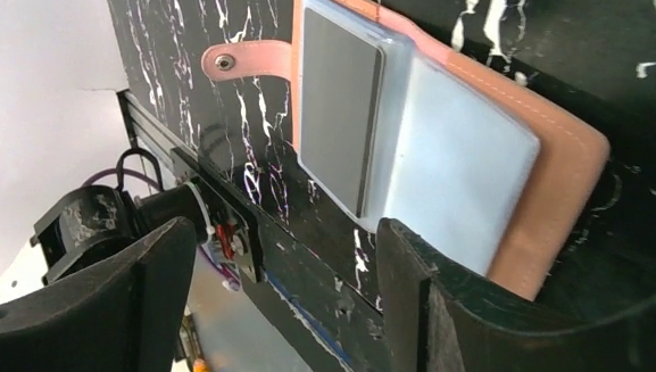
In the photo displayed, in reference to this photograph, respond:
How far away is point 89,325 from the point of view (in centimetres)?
7.5

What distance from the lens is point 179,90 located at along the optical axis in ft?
1.499

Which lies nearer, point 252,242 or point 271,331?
point 252,242

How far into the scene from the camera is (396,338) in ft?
0.386

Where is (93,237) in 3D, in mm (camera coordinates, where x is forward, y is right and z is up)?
(393, -191, -41)

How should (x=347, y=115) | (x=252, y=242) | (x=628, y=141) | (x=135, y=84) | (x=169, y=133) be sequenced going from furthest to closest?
(x=135, y=84)
(x=169, y=133)
(x=252, y=242)
(x=347, y=115)
(x=628, y=141)

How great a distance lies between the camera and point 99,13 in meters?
0.626

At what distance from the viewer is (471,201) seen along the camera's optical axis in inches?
6.58

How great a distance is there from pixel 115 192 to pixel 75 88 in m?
0.300

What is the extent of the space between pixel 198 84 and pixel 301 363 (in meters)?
0.248

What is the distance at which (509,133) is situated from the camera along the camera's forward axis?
0.468 ft

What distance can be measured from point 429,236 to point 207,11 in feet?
0.772

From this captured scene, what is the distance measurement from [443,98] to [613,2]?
2.20 inches

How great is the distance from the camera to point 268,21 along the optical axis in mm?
269

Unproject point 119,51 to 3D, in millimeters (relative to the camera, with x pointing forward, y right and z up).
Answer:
(630, -274, 177)

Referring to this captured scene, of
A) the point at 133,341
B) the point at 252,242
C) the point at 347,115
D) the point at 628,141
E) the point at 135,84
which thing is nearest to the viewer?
the point at 133,341

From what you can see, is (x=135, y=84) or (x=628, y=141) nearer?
(x=628, y=141)

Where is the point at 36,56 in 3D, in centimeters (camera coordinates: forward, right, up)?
(60.9, -37.4, 16.7)

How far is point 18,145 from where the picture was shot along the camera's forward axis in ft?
2.097

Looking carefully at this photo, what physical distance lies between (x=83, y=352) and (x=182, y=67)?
39.1 cm

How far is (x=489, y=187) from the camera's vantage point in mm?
156

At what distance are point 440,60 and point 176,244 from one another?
0.339ft

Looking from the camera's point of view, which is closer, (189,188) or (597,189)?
(597,189)
